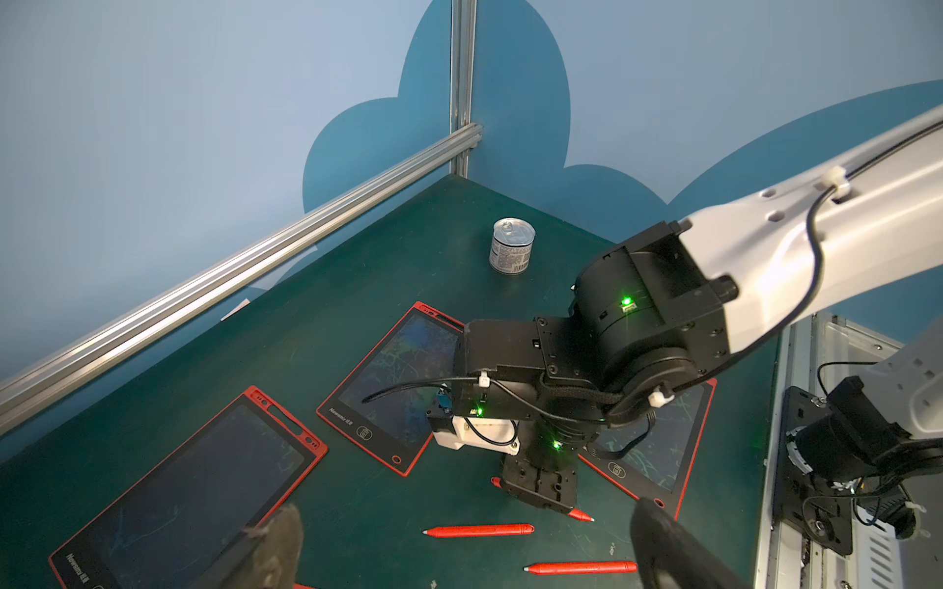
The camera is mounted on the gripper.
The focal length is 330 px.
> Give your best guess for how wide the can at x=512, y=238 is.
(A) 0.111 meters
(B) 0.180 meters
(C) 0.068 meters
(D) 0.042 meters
C
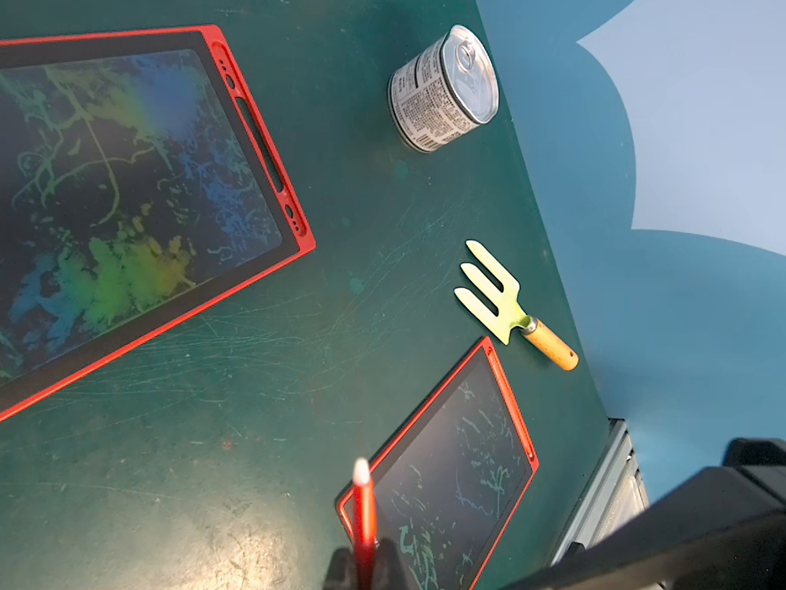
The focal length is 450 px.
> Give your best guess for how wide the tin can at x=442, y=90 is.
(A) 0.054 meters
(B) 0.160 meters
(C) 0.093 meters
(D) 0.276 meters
C
